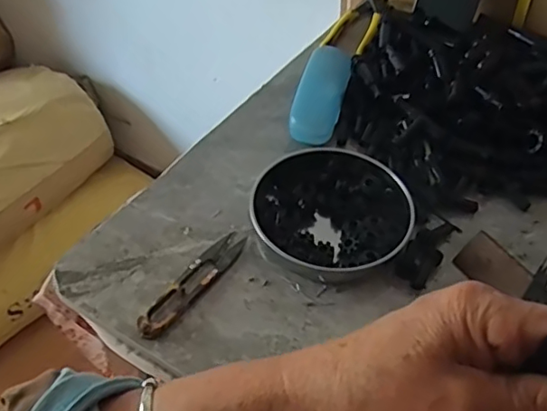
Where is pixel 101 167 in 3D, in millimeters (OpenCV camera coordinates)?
(-427, -94, 1449)

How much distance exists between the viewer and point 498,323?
20.9 centimetres

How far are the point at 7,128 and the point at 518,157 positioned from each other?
1.068m

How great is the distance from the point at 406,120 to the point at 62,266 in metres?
0.358

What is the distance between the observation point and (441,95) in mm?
634

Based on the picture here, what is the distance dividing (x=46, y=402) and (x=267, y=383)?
9.1cm

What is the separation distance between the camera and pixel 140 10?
1.726 m

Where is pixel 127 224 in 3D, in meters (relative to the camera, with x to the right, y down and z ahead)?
(-0.127, 0.016, 0.509)

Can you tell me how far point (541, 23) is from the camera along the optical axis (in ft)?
2.410

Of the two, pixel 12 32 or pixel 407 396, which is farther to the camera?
pixel 12 32

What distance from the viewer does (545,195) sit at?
55.0cm

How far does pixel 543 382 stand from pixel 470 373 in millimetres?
29

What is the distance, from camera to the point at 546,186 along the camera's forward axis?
0.555m

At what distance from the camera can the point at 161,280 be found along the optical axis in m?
0.468

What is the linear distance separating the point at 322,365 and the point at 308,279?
0.247m

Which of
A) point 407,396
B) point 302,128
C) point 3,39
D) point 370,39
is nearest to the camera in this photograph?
point 407,396

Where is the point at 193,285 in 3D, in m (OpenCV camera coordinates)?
(-0.064, 0.064, 0.463)

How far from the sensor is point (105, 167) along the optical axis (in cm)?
146.5

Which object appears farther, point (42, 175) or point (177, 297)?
point (42, 175)

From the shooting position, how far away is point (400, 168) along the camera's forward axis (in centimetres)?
55.9

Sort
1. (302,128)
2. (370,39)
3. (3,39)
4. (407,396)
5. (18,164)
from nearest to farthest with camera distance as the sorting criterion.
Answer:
1. (407,396)
2. (302,128)
3. (370,39)
4. (18,164)
5. (3,39)

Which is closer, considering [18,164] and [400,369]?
[400,369]

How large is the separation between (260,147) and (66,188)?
873mm
